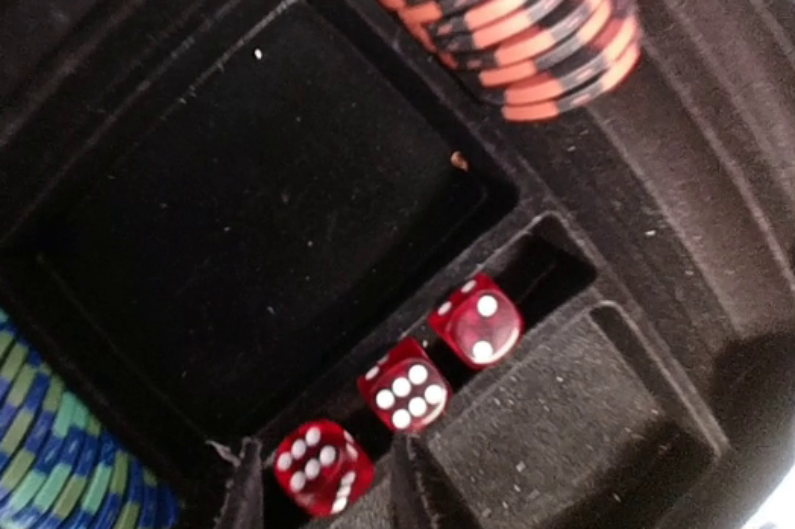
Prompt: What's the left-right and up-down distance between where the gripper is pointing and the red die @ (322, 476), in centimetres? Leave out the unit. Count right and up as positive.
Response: (-0.1, -0.8)

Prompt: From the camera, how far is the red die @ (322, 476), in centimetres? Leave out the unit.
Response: 9.8

